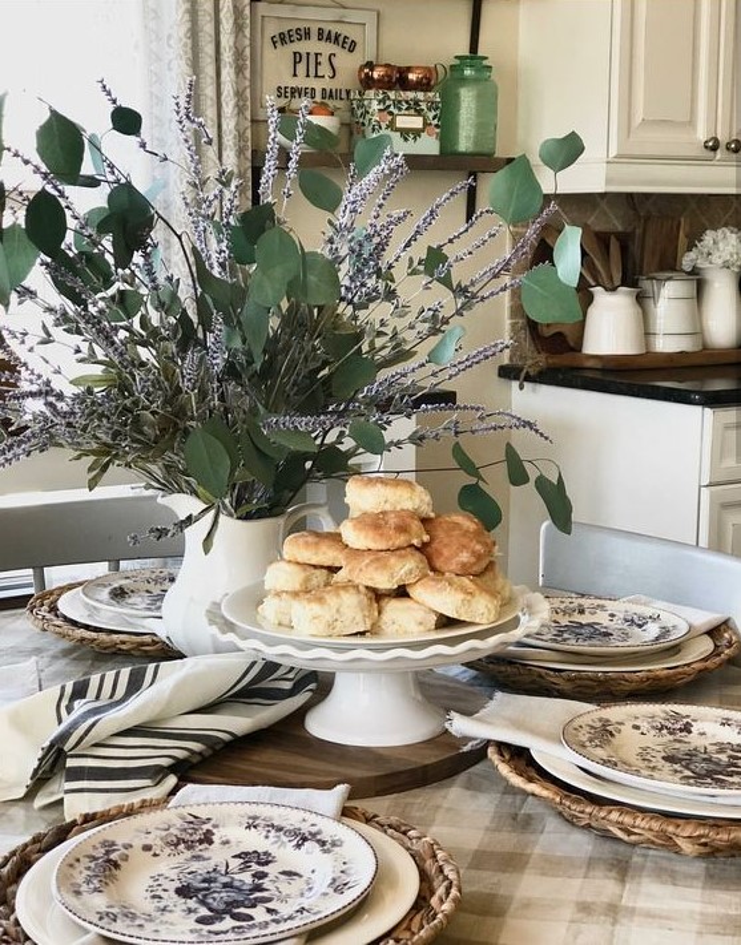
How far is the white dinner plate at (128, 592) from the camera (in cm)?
173.0
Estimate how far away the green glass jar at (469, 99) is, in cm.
336.5
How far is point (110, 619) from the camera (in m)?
1.647
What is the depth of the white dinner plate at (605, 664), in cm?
148.5
